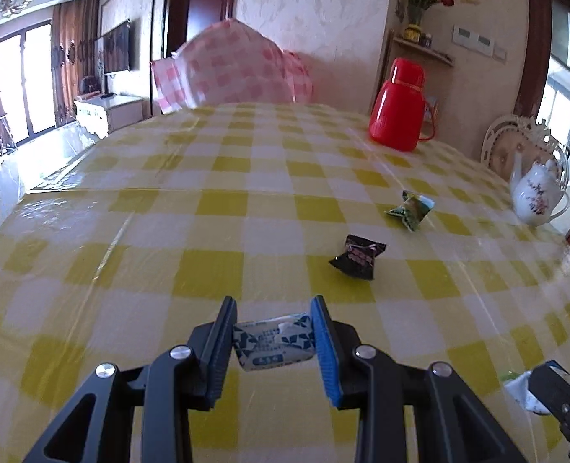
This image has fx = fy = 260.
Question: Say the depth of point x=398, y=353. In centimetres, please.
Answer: ~16.8cm

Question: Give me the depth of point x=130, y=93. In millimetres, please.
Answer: ~2506mm

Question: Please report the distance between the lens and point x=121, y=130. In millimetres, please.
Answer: ~484mm

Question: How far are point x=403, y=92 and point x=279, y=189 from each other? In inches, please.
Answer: ~17.3in

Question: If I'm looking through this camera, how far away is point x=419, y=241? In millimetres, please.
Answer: ~287mm

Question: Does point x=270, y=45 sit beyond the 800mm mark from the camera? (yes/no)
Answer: Yes

